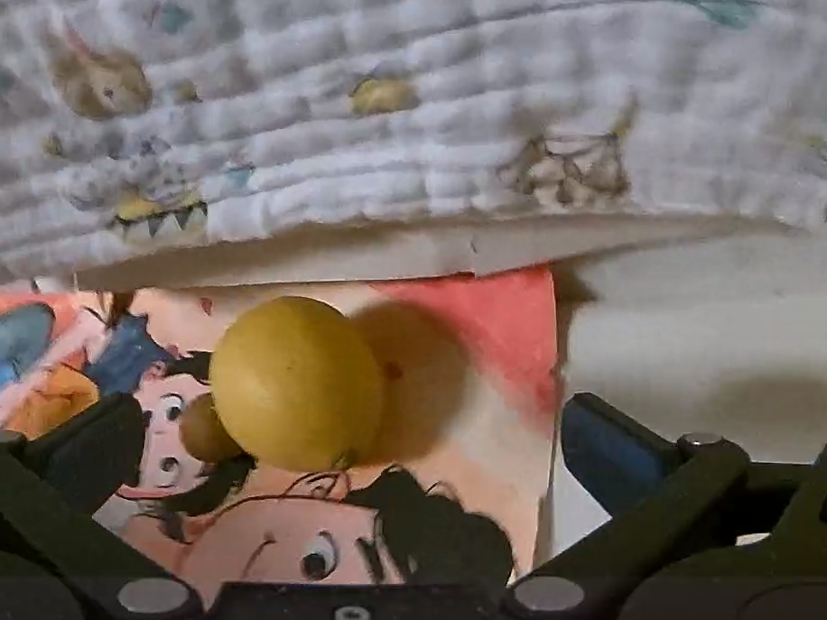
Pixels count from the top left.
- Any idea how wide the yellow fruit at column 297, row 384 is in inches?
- ~2 in
